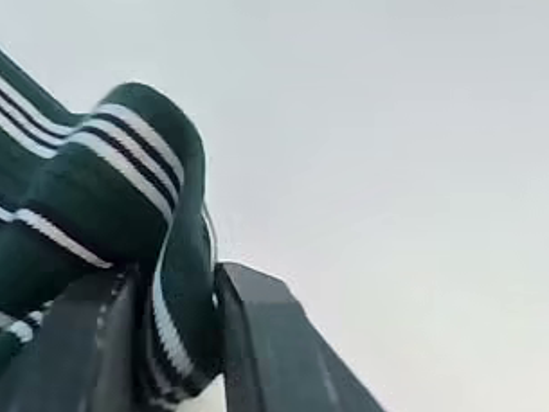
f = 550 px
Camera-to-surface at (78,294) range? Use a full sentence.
The distance from the camera to the surface at (78,294) comes out to 7.7 cm.
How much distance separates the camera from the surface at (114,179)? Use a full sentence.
In this image, the depth of the surface at (114,179) is roughly 9.2 cm.
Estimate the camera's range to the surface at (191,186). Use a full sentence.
From the look of it, the surface at (191,186) is 9.6 cm from the camera.
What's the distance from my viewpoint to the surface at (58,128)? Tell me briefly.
The surface at (58,128) is at a depth of 12.2 cm.
